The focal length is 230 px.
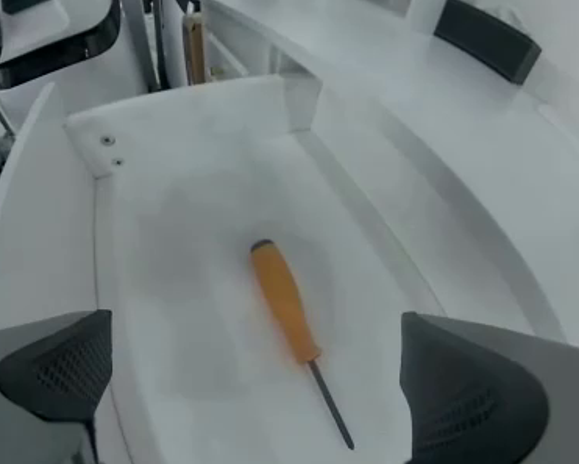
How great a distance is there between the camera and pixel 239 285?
19.2 centimetres

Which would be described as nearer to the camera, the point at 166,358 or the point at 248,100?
the point at 166,358

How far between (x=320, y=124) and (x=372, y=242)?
6.03 inches

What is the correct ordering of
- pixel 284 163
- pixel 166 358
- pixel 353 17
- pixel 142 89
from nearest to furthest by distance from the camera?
pixel 166 358 → pixel 284 163 → pixel 353 17 → pixel 142 89

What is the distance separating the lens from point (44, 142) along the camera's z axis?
0.117 metres

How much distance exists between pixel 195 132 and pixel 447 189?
229mm

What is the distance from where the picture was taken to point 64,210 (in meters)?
0.141

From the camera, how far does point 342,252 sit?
217 millimetres

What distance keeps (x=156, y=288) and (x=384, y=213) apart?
225 mm

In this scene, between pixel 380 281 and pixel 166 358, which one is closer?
pixel 166 358

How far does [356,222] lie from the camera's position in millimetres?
234

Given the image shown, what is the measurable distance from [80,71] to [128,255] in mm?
825

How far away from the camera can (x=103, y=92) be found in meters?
0.602

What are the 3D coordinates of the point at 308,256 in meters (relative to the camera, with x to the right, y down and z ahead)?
(0.017, 0.022, 0.211)

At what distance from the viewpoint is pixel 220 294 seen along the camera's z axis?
18.6cm

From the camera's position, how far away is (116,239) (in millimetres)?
188

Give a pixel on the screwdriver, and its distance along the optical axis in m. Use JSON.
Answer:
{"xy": [286, 303], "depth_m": 0.175}

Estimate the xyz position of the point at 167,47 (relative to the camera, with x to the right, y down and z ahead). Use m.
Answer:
(-0.521, -0.802, 0.756)

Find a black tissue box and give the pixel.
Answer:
(487, 38)
